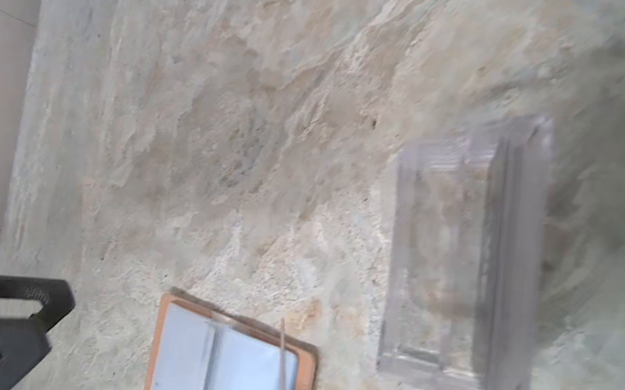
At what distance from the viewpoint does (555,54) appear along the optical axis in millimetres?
238

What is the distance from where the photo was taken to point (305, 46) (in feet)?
1.124

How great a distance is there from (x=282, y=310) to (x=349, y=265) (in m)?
0.059

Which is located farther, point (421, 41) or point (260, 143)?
point (260, 143)

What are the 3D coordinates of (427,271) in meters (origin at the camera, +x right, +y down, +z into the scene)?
(0.062, 0.041, 0.252)

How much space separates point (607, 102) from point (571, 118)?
15 millimetres

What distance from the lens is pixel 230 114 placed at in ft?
1.249

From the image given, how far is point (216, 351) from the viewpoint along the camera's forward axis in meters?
0.327

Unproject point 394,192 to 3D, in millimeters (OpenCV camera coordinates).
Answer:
(47, 0, 275)

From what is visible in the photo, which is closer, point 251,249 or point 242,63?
point 251,249

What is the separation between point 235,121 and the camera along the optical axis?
1.228 feet

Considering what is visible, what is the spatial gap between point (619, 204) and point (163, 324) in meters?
0.328

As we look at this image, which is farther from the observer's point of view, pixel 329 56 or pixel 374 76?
pixel 329 56

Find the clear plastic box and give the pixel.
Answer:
[461,256]

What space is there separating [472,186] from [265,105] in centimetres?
17.3

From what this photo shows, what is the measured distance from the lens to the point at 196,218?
38.1cm

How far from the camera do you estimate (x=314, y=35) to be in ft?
1.116

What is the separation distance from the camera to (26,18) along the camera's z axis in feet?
2.418
